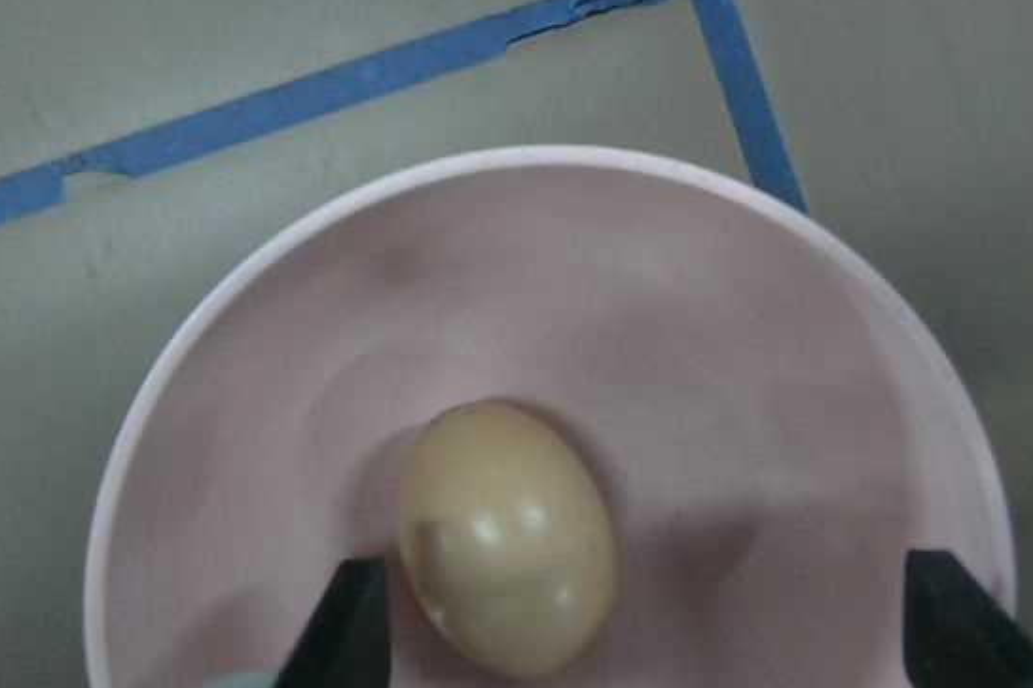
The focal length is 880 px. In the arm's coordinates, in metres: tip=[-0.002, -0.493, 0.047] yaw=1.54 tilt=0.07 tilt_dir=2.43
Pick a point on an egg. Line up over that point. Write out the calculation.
Egg: at (505, 527)
Where the gripper would land: (617, 505)
Offset right in the picture ≈ -0.025 m
Offset up in the picture ≈ 0.007 m, ignoring height (the point only appears below the landing spot because of the viewpoint)
Picture right, in the arm's axes = (cos(yaw), sin(yaw)) = (cos(1.54), sin(1.54)) = (0.031, 1.000)
Picture up, in the arm's axes = (-sin(yaw), cos(yaw)) = (-1.000, 0.031)
Move = offset right × picture right + offset up × picture up = -0.025 × (0.031, 1.000) + 0.007 × (-1.000, 0.031) = (-0.008, -0.025) m
Target = tip + move = (-0.002, -0.493) + (-0.008, -0.025) = (-0.010, -0.518) m
Distance to move = √((-0.008)² + (-0.025)²) = 0.026 m
Lined up before the move (within 0.02 m)? 0.026 ≥ 0.02, so no
